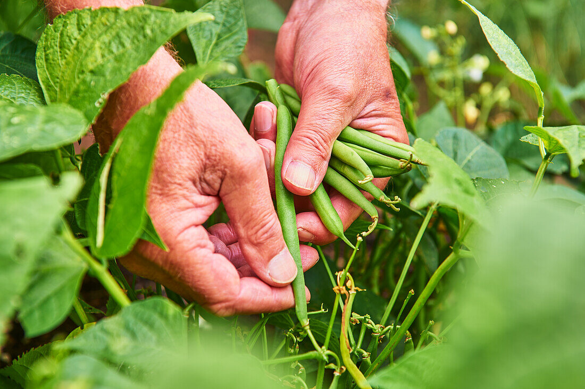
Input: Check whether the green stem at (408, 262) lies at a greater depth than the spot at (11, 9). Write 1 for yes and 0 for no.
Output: 0
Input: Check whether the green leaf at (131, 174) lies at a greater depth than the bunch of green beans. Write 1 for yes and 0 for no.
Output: 0
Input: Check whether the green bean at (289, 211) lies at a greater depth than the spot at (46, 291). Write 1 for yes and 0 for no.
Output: 1
